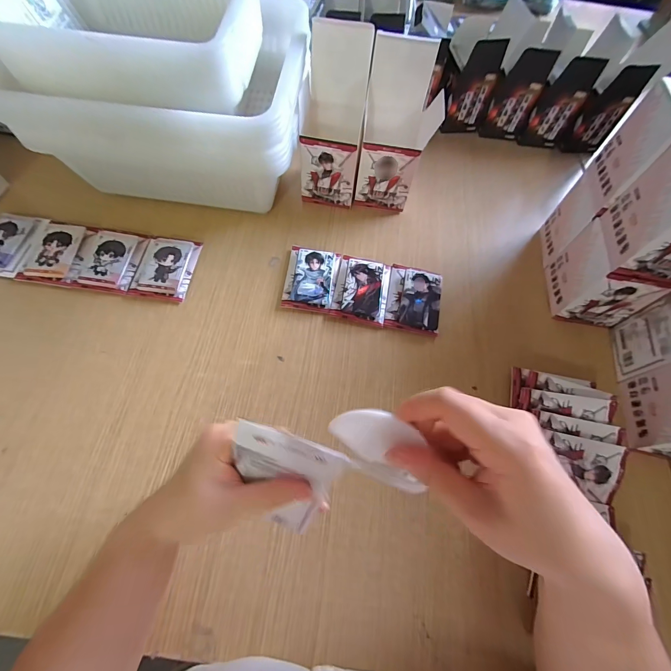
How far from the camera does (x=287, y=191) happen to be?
0.56m

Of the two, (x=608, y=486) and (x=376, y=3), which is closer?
(x=608, y=486)

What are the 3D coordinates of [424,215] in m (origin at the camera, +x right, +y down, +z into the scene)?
(0.147, -0.197, 0.552)

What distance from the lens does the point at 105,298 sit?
1.472ft

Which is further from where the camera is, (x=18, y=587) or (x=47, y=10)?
(x=47, y=10)

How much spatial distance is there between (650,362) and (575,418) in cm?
13.0

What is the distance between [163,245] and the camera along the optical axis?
47.3cm

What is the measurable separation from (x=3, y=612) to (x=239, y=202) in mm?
520

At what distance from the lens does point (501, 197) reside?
23.38 inches

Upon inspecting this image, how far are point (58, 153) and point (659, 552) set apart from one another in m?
0.86

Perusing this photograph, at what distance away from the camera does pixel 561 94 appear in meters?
0.57

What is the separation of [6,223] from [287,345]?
17.37 inches

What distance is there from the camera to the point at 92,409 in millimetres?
388

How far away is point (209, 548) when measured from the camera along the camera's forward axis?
1.100 feet

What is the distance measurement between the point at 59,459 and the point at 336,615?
332 mm

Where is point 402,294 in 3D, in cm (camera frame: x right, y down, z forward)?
(9.2, -5.6, 46.1)

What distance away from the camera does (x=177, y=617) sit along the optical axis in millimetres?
310

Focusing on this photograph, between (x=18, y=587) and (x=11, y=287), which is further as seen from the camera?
(x=11, y=287)

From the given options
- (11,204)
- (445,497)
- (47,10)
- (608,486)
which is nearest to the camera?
(445,497)

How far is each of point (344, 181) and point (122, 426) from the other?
1.441 feet

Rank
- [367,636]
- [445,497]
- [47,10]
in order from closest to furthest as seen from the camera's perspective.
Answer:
[445,497] < [367,636] < [47,10]

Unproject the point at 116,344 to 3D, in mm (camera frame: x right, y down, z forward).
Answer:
(-279, 11, 428)

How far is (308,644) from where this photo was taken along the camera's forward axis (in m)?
0.31
